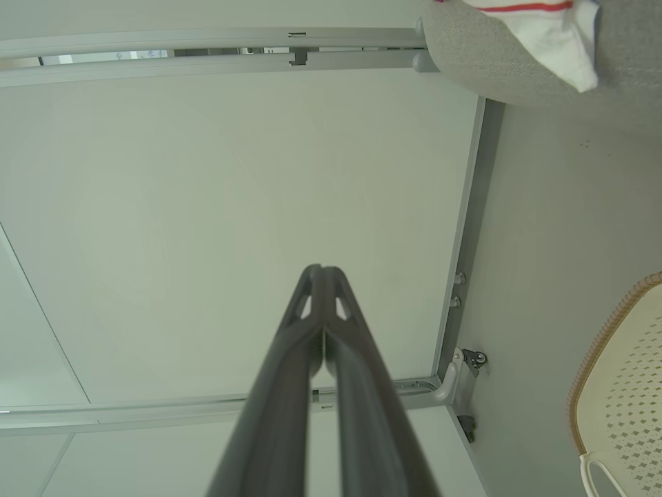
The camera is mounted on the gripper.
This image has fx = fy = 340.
(1) What is the distance between the camera and the surface at [71, 134] in inches? Just the number.
Solution: 28
(2) How far away does the surface at [132, 19] sit from the point where this was shot in inches? Just the number.
Solution: 25
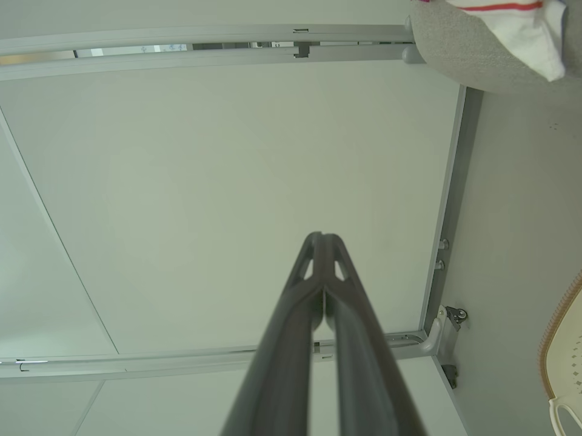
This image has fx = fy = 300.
(3) What is the distance between the camera and the surface at [553, 250] in inches? Just the number.
Solution: 22
(4) How far away does the surface at [8, 50] sit from the point where this was shot in inches? Just the number.
Solution: 28
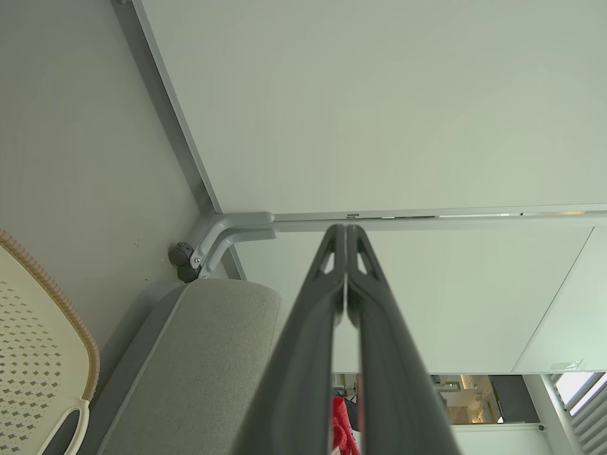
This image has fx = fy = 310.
(5) What is the distance between the camera and the surface at [158, 210] in inches? Just the number.
Solution: 32
(6) How far away does the surface at [228, 424] sit from the point where this was shot in inches? Just the number.
Solution: 20
